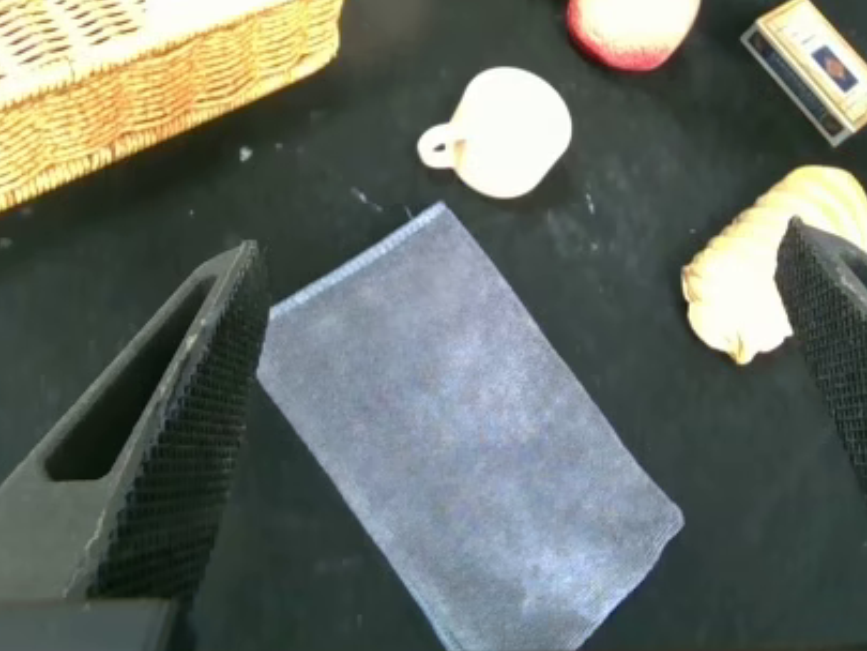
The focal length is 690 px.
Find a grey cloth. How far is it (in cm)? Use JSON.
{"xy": [519, 519], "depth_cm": 27.8}
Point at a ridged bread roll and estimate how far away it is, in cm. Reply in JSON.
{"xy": [739, 320], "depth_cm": 34.1}
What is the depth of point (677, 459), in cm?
32.3
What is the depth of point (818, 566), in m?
0.32
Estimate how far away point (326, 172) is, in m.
0.32
